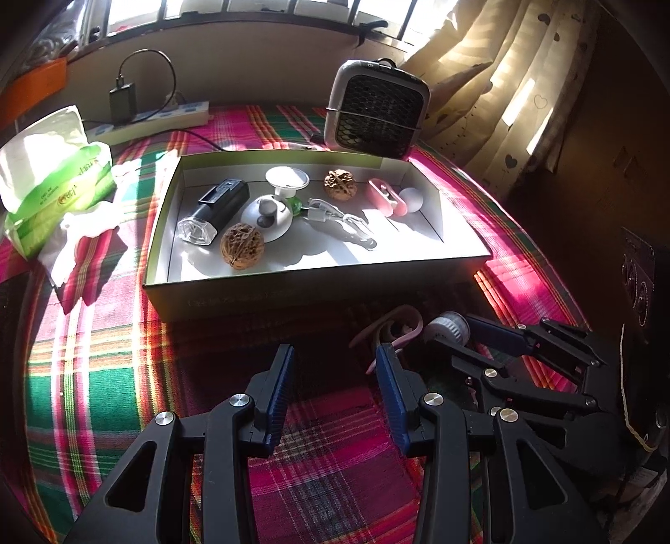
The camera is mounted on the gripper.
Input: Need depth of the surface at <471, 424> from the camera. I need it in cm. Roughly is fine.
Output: About 7 centimetres from the camera.
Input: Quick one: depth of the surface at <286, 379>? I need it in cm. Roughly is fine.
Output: Close to 10 centimetres.
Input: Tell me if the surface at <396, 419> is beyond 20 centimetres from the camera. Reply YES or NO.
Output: NO.
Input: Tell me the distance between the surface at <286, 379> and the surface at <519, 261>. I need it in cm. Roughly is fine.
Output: Straight line: 31 centimetres.
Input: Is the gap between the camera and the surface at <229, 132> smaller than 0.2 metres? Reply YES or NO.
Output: NO.
